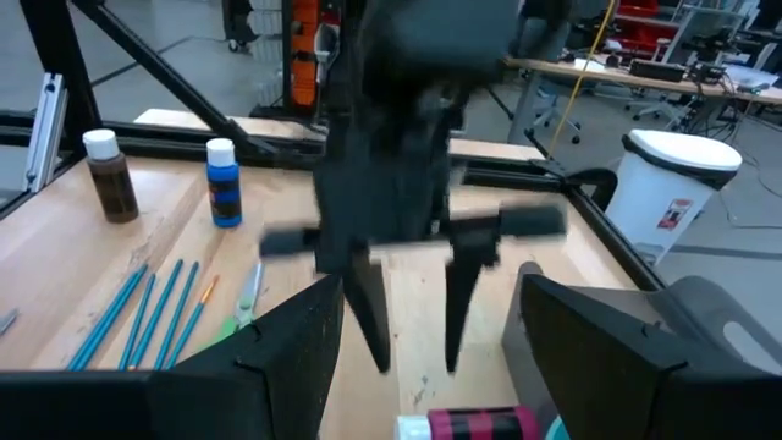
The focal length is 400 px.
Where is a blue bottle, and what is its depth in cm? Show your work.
Location: (221, 159)
Endpoints: (220, 138), (226, 226)
Size in pixels = √((226 - 220)² + (226 - 138)²) = 88 px
Real size ≈ 10.0 cm
Distance from the camera = focal length · real size / size in pixels = 400 · 10.0 / 88 = 45.5 cm
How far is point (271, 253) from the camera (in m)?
0.25
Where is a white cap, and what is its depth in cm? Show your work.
Location: (99, 139)
Endpoints: (96, 130), (104, 159)
Size in pixels = √((104 - 96)² + (159 - 130)²) = 30 px
Real size ≈ 3.1 cm
Distance from the camera = focal length · real size / size in pixels = 400 · 3.1 / 30 = 41.3 cm
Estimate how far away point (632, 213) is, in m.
1.82
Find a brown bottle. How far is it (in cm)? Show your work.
Location: (106, 163)
Endpoints: (96, 130), (127, 221)
Size in pixels = √((127 - 96)² + (221 - 130)²) = 96 px
Real size ≈ 10.2 cm
Distance from the camera = focal length · real size / size in pixels = 400 · 10.2 / 96 = 42.5 cm
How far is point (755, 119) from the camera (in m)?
4.17
